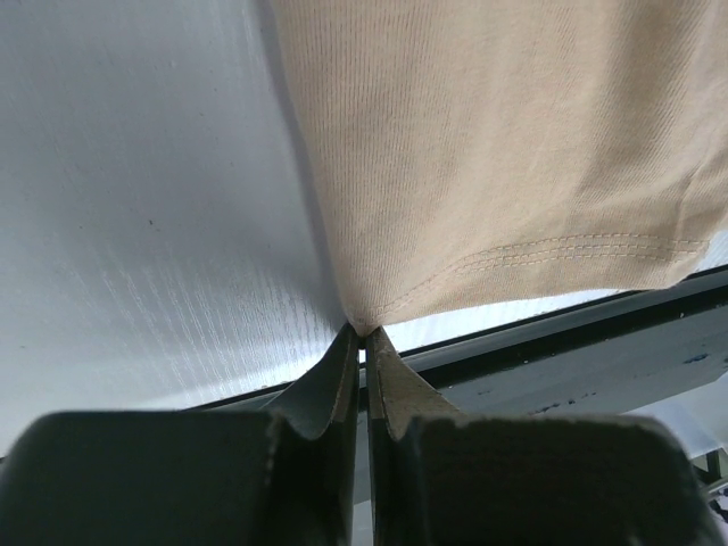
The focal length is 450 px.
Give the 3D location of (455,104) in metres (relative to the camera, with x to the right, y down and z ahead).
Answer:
(0.022, -0.041, 0.102)

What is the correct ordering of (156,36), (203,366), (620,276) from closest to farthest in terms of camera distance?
(156,36)
(203,366)
(620,276)

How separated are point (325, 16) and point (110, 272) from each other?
0.07 m

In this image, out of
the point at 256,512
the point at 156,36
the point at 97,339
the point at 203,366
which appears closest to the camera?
the point at 256,512

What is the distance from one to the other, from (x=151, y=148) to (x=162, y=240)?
23 millimetres

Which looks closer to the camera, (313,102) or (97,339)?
(313,102)

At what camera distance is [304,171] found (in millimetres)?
95

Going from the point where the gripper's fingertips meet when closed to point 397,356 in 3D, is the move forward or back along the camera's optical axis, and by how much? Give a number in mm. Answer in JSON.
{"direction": "back", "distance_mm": 42}

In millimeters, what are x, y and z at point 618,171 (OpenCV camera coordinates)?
(83, -35, 142)

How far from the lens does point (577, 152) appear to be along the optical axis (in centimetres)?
13.4

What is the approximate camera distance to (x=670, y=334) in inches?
9.84

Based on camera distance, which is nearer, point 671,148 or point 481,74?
point 481,74

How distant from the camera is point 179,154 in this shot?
8.4 cm

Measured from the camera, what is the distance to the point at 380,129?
0.10 meters

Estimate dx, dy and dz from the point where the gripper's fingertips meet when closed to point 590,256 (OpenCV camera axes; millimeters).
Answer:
(88, -26, 16)

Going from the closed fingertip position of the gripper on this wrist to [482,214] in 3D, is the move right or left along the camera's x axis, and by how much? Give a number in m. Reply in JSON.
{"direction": "right", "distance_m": 0.039}

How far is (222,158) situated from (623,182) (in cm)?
12.9

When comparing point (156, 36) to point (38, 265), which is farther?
point (38, 265)

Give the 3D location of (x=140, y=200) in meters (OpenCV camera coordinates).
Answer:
(-0.045, -0.016, 0.089)

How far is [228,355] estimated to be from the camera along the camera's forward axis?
0.451ft

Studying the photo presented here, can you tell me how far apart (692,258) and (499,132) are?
0.12 m

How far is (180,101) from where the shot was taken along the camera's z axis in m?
0.08

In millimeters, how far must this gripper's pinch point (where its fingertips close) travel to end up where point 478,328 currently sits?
64

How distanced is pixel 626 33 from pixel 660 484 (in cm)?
12.1

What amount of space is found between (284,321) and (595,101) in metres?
0.11

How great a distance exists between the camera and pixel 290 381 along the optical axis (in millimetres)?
162

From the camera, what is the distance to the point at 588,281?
0.17 metres
